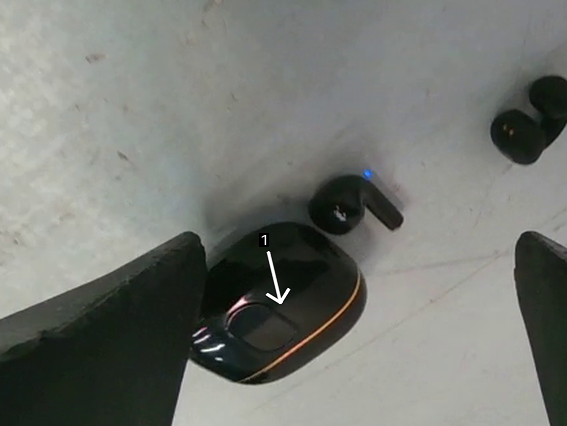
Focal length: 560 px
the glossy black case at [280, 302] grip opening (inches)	1.9
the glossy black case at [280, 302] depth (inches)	5.9
